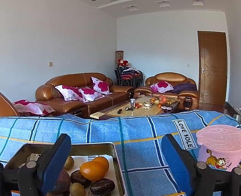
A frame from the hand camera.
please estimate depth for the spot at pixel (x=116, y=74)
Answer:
4.05 m
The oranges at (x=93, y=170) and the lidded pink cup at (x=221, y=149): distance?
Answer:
0.20 m
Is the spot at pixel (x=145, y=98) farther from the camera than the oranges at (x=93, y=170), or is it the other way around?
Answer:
the spot at pixel (x=145, y=98)
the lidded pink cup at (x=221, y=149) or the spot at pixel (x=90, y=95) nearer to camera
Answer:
the lidded pink cup at (x=221, y=149)
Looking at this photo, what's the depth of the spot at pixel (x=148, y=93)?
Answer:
3.24 m
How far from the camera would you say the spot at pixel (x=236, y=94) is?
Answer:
2.72 m
